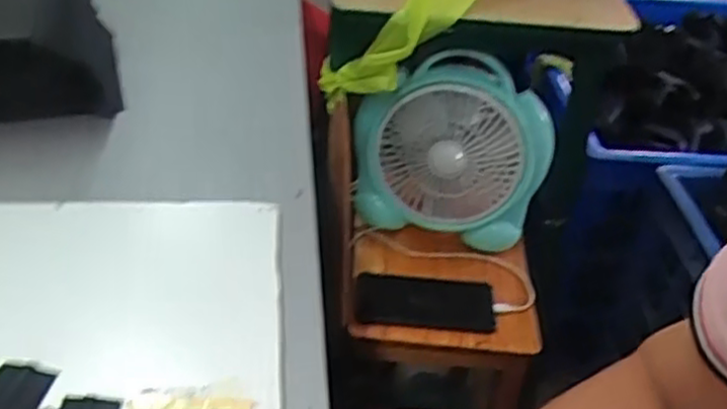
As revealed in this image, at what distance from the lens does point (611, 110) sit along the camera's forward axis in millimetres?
1271

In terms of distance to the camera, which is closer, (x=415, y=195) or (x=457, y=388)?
(x=415, y=195)

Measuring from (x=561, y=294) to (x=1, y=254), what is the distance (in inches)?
30.92

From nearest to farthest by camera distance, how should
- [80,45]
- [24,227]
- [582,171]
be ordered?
[24,227] < [80,45] < [582,171]

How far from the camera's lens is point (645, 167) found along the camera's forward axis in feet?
3.64

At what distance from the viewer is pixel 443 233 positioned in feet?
3.23

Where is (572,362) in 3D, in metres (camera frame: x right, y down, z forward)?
(0.317, 0.240, 1.156)

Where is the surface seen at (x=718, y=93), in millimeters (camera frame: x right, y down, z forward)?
(651, -203, 1397)

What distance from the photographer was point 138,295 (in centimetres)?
58.0

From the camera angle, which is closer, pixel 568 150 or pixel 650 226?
pixel 568 150

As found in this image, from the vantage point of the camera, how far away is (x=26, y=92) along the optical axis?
577 mm

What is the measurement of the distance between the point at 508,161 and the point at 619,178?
229 millimetres

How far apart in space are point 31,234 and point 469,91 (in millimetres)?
549

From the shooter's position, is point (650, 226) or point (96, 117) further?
point (650, 226)

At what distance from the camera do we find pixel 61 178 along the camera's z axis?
0.67m

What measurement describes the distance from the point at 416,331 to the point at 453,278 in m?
0.10

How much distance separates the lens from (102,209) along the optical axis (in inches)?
20.42

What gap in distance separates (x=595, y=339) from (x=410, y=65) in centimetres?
54.3

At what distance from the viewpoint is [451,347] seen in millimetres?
874

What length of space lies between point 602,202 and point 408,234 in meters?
0.30

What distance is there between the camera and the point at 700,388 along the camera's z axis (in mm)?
364

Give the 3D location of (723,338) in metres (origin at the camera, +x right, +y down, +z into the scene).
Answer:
(0.158, 0.059, 0.334)

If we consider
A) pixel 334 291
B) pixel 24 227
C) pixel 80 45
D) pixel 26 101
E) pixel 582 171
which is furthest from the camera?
pixel 582 171
